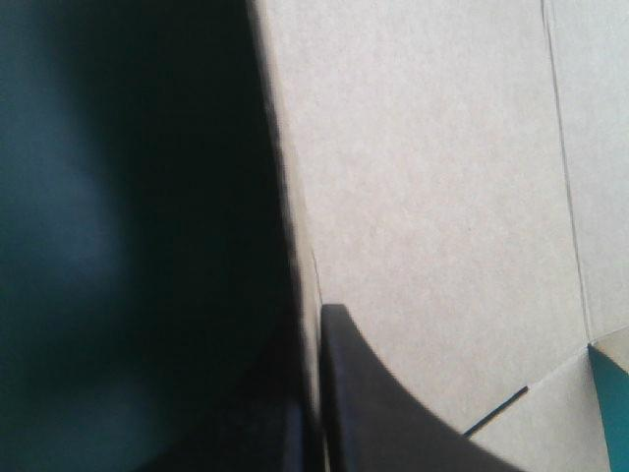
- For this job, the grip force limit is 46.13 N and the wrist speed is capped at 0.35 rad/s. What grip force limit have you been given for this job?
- The grip force limit is 46.13 N.
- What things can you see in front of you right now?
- Cardboard panels, a dark gripper tip, a dark surface, a bit of teal
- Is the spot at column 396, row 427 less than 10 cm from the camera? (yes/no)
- yes
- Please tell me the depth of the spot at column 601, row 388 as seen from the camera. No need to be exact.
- 29 cm
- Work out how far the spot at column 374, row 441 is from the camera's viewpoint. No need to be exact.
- 6 cm
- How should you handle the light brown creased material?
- Grip it gently near an edge and avoid pushing hard, so the cardboard doesn't bend or crush.
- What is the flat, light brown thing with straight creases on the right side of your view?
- It looks like creased cardboard, probably part of a box.
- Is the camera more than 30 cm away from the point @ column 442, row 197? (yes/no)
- no
